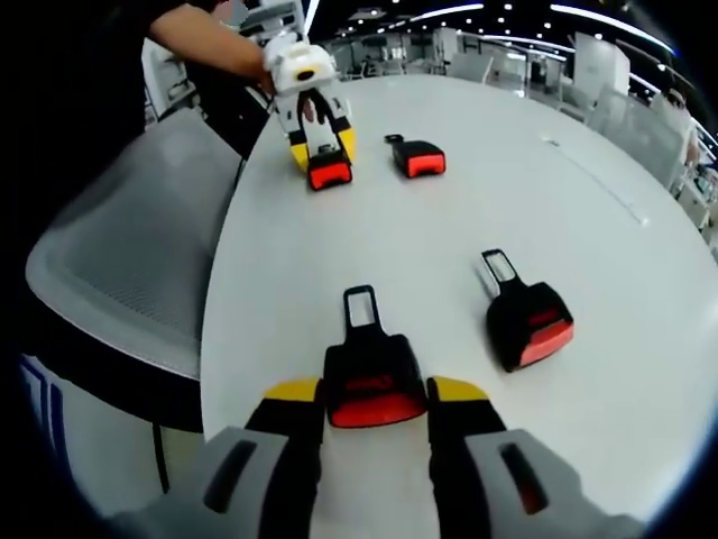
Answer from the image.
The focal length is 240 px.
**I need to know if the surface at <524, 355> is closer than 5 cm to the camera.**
nope

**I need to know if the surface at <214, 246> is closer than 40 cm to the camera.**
yep

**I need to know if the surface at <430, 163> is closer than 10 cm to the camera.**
nope

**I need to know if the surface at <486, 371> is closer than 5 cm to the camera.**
nope

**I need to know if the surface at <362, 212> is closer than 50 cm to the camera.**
yep

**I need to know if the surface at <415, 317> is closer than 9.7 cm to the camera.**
nope

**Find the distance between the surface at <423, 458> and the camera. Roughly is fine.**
about 10 cm

